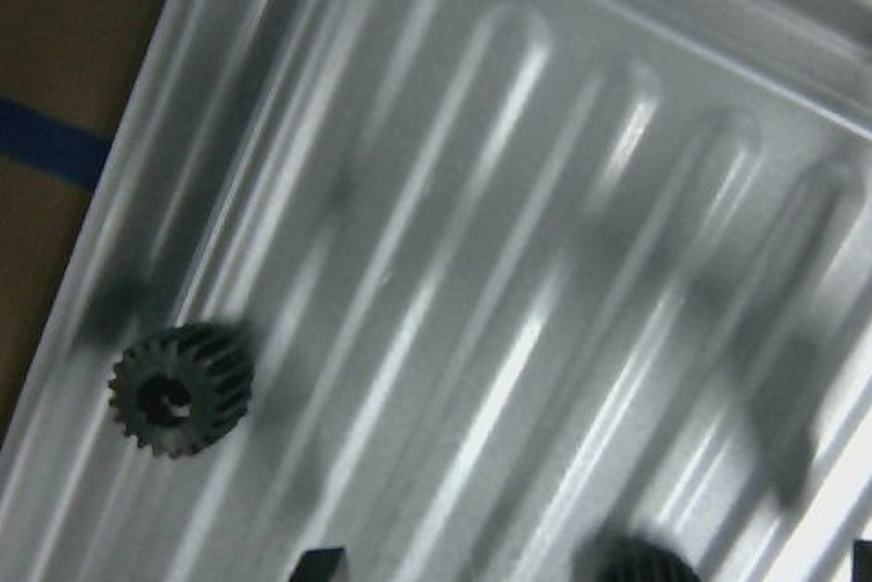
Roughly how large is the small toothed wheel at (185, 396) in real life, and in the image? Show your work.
Real size ≈ 2.0 cm
Edge pixels: (155, 336), (209, 444)
Size in pixels = √((209 − 155)² + (444 − 336)²) = 121 px
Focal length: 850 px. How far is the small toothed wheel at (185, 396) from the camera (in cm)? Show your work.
Depth = focal length × real size / size in pixels = 850 × 2.0 / 121 = 14.0 cm
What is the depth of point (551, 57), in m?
0.14
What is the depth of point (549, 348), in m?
0.15
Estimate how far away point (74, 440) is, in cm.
15.5
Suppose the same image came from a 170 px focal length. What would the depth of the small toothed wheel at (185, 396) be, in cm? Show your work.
Depth = focal length × real size / size in pixels = 170 × 2.0 / 121 = 2.8 cm
